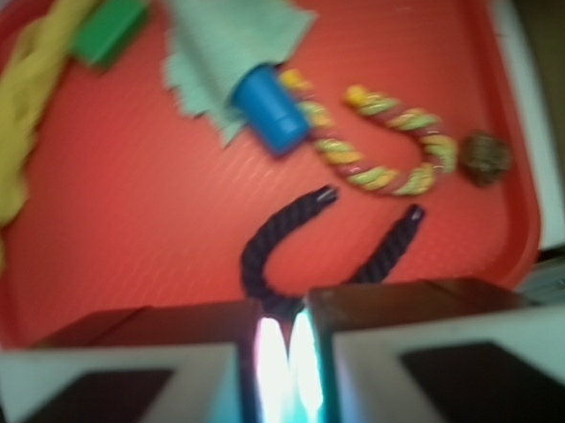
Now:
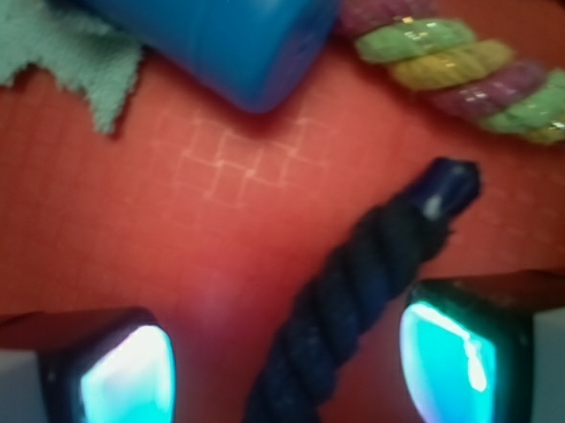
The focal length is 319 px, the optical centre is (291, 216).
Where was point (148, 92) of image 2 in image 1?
[243, 135]
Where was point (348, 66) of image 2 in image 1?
[310, 147]
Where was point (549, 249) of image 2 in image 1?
[368, 229]
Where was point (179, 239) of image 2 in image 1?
[239, 187]
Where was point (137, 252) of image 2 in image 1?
[224, 187]
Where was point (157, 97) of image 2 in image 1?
[245, 137]
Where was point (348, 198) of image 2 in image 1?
[300, 189]
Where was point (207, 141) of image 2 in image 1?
[258, 157]
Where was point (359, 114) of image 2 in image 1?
[312, 163]
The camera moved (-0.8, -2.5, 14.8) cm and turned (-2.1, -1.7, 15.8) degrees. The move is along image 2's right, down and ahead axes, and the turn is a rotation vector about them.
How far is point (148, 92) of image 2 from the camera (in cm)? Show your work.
Same point in image 1: (243, 135)
Lens distortion: small
Corrected for the turn = (243, 135) rotated by (2.1, 1.7, -15.8) degrees = (230, 138)
Parallax in x = 230 - 148 = 82 px
Pixels from centre = 230 - 291 = -61 px
Depth = (focal length × move right - pixels from centre × move ahead) / parallax = (319 × (-0.8) - (-61) × 14.8) / 82 = (-255.2 - (-902.8)) / 82 = 647.6 / 82 = 7.9 cm
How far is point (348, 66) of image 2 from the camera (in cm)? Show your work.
Same point in image 1: (310, 147)
Lens distortion: small
Corrected for the turn = (310, 147) rotated by (2.1, 1.7, -15.8) degrees = (298, 131)
Parallax in y = 131 - 66 = 65 px
Pixels from centre = 131 - 216 = -85 px
Depth = (focal length × move down - pixels from centre × move ahead) / parallax = (319 × (-2.5) - (-85) × 14.8) / 65 = (-797.5 - (-1258)) / 65 = 460.5 / 65 = 7.1 cm
